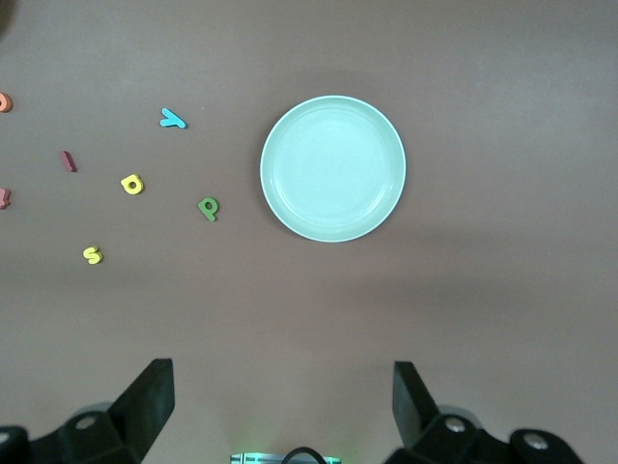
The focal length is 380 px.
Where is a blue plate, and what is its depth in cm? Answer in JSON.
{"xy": [333, 157], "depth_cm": 52.3}
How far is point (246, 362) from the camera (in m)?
0.607
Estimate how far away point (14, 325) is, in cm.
57.9
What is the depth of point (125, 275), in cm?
56.4
